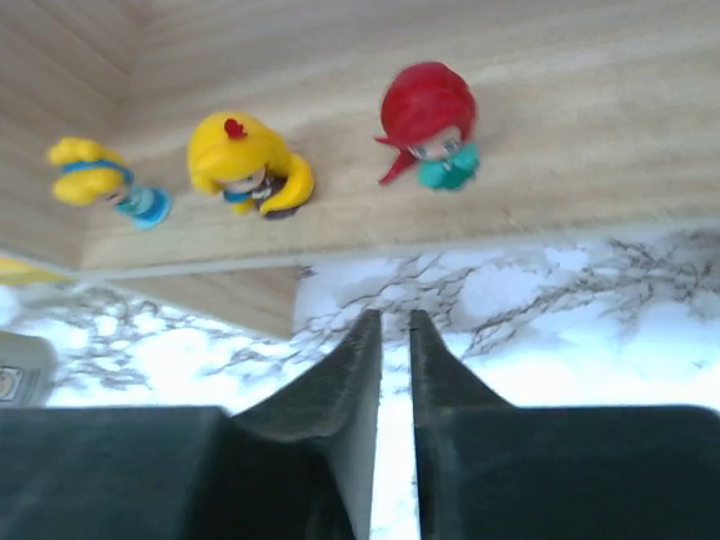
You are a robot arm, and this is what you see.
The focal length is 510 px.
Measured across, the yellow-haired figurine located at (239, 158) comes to 2.1 in.
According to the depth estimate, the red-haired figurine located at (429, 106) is 6.8 in from the camera.
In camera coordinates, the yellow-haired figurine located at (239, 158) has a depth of 7.6 in.
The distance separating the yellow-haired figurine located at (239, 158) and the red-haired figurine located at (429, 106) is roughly 3.0 in.
